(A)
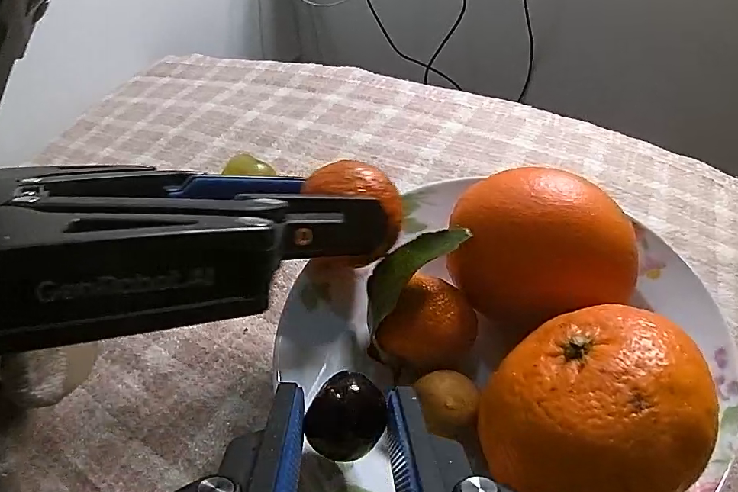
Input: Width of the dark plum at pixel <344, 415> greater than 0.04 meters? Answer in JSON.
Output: {"value": false}
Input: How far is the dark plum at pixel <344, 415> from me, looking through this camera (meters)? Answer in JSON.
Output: {"value_m": 0.118}
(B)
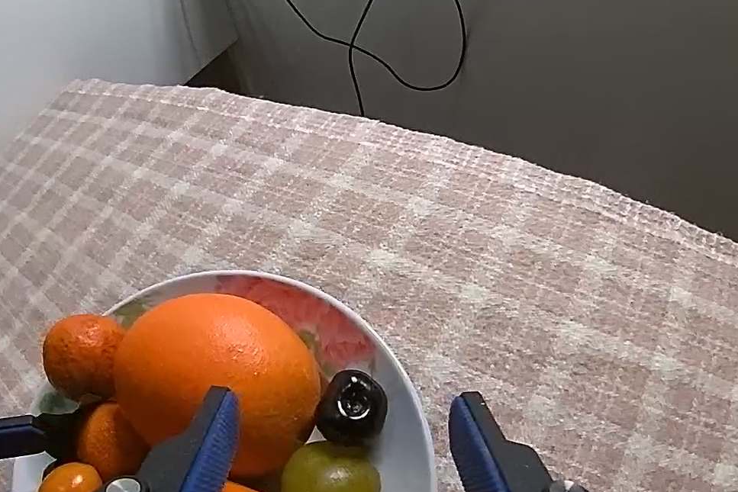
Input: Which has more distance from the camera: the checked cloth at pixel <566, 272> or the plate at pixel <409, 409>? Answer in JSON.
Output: {"value": "checked cloth"}
